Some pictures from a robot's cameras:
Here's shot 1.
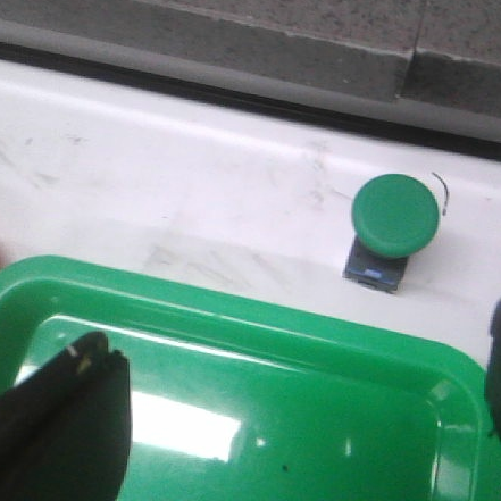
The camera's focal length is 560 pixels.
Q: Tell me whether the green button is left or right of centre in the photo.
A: right
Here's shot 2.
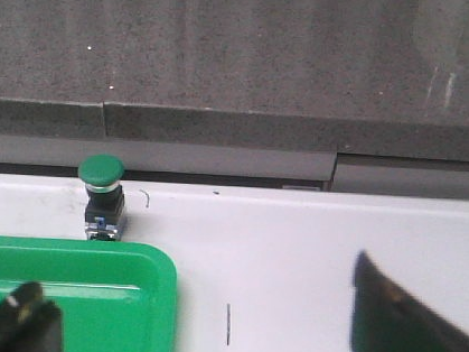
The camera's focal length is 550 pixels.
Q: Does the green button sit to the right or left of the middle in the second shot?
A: left
